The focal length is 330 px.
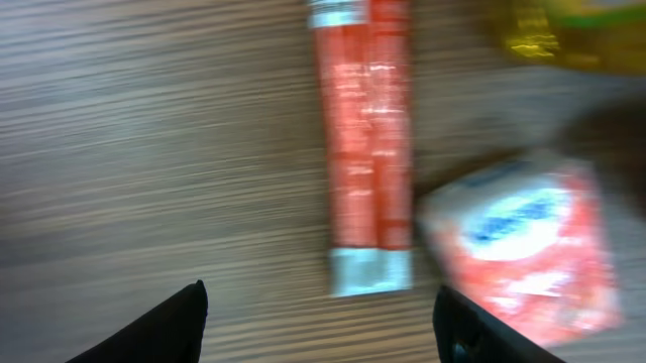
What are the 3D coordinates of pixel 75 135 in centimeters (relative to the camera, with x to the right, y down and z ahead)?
(-9.6, -1.8, 12.7)

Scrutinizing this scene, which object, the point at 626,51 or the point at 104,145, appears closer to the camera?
the point at 626,51

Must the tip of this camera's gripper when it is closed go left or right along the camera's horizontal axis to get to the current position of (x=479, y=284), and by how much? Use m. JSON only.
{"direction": "right", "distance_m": 0.060}

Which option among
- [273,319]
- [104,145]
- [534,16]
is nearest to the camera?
[534,16]

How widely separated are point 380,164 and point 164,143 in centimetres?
8.5

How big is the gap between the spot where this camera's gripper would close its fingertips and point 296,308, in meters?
0.07

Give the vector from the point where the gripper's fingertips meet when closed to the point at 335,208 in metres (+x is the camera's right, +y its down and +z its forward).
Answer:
(0.007, -0.023, 0.044)

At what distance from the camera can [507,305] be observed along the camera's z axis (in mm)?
124

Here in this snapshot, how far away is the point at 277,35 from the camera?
0.386ft

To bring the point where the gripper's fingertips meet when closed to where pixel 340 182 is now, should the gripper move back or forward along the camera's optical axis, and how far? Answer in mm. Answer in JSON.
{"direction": "forward", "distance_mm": 30}

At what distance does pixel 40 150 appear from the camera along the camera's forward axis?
12.9 cm

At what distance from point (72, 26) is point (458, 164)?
154 millimetres

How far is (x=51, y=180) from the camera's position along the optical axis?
0.13 m

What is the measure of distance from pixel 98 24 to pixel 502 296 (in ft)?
0.59

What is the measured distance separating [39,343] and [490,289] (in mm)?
207

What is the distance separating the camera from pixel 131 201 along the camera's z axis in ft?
0.45

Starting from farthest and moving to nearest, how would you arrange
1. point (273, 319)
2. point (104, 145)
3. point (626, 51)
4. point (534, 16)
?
point (273, 319), point (104, 145), point (534, 16), point (626, 51)

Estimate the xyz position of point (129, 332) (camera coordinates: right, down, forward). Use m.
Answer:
(-0.038, 0.030, 0.065)

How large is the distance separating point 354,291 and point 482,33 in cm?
11.2

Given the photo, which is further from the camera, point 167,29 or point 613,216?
point 613,216

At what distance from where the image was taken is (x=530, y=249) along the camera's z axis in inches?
4.55

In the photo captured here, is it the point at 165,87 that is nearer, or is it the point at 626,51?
the point at 626,51

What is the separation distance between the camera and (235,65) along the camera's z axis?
12.1 cm

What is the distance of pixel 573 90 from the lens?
125mm

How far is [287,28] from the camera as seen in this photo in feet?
0.38

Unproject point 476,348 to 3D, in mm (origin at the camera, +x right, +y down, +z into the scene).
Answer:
(34, 36, 70)

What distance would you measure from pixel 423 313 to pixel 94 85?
0.17 m
